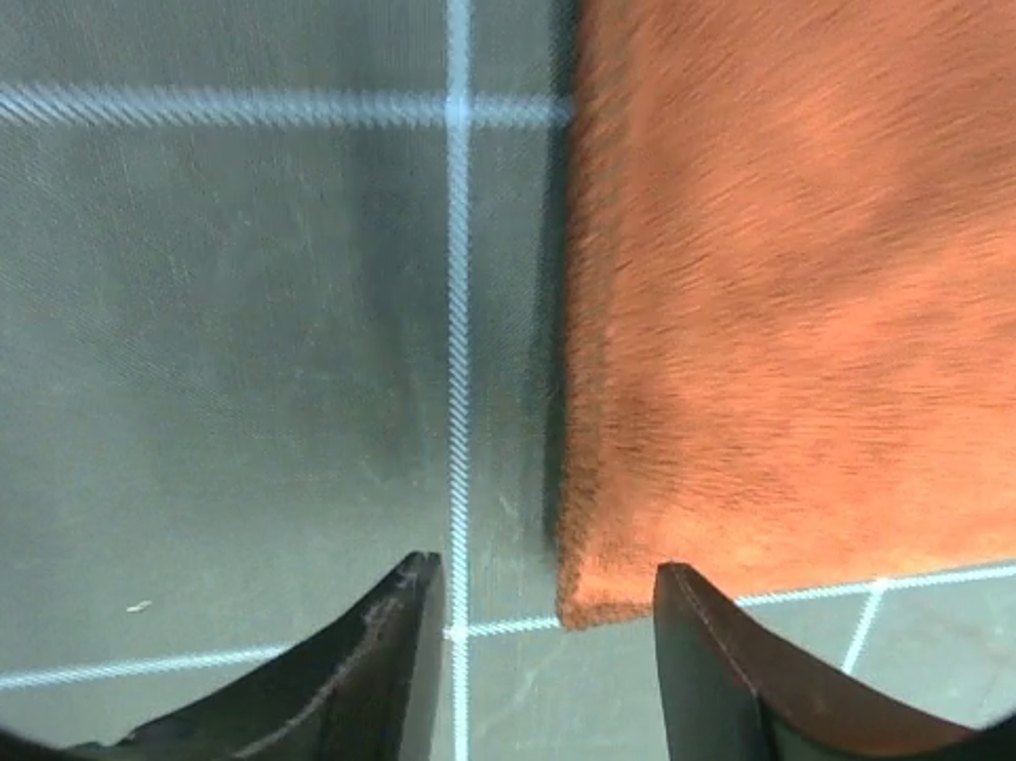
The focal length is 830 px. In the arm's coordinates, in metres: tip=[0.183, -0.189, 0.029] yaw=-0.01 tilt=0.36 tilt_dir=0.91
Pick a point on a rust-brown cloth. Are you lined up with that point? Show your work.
Rust-brown cloth: pixel (905, 302)
Where the gripper would land: (524, 506)
Offset right in the image: about 0.074 m
Offset up in the image: about 0.040 m
Image right, in the arm's axes = (cos(yaw), sin(yaw)) = (cos(-0.01), sin(-0.01)) = (1.000, -0.010)
Image up, in the arm's axes = (-sin(yaw), cos(yaw)) = (0.010, 1.000)
Move = offset right * image right + offset up * image up = 0.074 * (1.000, -0.010) + 0.040 * (0.010, 1.000) = (0.074, 0.039) m
Goal = tip + move = (0.183, -0.189) + (0.074, 0.039) = (0.257, -0.150) m
Length of the move = sqrt(0.074^2 + 0.039^2) = 0.084 m
Lined up (within 0.02 m)? 0.084 >= 0.02, so no
